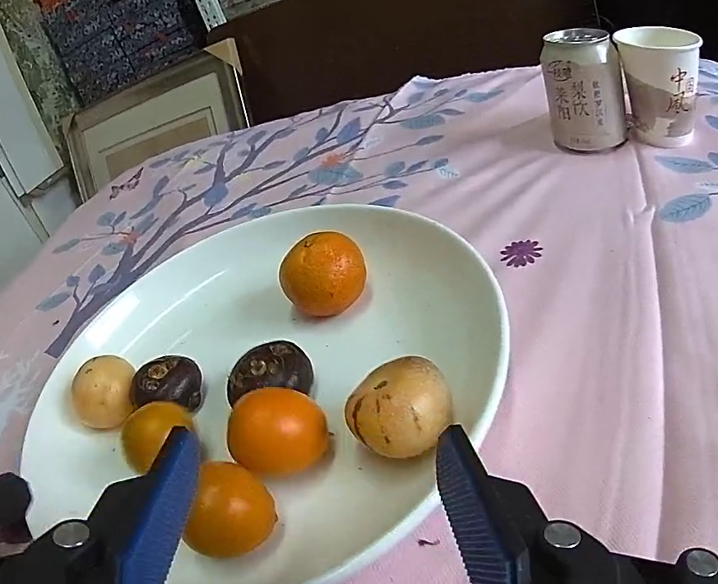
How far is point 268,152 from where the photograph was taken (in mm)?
555

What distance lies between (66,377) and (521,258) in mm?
283

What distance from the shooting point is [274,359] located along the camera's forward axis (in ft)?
0.76

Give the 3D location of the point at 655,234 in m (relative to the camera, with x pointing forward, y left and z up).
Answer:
(0.260, -0.174, 0.034)

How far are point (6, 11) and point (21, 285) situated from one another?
130.4cm

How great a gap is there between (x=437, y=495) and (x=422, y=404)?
0.04 m

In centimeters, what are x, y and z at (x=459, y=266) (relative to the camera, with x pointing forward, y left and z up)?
(24.4, -4.9, 1.2)

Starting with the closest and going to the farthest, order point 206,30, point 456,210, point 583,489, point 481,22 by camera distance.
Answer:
point 583,489 → point 456,210 → point 481,22 → point 206,30

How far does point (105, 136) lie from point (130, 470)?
4.541ft

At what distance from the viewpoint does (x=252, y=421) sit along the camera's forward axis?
0.19m

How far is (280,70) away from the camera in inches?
46.16

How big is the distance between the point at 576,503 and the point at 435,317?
0.11m

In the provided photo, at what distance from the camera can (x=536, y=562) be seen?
0.07 metres

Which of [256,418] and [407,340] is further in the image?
[407,340]

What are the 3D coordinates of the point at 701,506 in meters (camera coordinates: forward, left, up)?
(0.137, -0.123, -0.073)

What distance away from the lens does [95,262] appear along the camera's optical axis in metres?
0.47

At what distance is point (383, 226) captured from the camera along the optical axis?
293 mm

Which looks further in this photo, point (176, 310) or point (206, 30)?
point (206, 30)

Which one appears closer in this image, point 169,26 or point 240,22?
point 240,22

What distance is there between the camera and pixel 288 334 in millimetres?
279

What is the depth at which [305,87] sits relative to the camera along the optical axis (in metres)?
1.18

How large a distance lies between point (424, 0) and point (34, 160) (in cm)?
122.8

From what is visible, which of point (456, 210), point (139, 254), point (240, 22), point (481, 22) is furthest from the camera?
point (240, 22)
